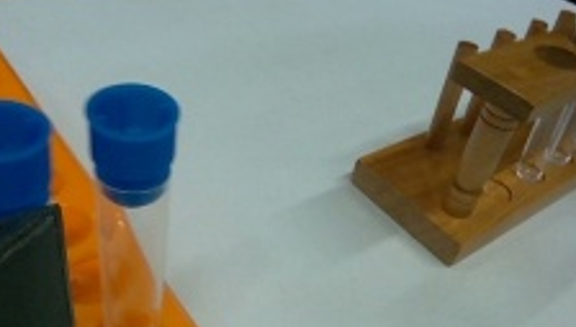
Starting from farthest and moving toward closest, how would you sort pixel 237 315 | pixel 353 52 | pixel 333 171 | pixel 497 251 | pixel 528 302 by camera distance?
pixel 353 52
pixel 333 171
pixel 497 251
pixel 528 302
pixel 237 315

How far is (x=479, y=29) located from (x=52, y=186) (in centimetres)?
38.4

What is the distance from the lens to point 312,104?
0.337 meters

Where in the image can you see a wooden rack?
(520, 142)

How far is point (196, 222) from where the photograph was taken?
0.807 feet

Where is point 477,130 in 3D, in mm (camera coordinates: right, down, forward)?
(78, -13, 230)

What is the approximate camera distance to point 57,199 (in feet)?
0.588

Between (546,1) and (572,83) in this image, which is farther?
(546,1)

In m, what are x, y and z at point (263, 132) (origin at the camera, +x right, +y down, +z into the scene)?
(-0.013, -0.016, 0.306)

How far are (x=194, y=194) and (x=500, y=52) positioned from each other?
145 millimetres

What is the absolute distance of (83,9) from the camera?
1.274 ft

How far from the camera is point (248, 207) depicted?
258mm

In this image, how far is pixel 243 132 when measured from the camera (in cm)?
30.3

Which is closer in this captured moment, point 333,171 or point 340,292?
point 340,292

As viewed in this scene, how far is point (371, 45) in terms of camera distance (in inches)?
16.22

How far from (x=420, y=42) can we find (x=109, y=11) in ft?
0.742

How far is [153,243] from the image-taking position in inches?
4.62

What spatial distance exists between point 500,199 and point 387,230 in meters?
0.058
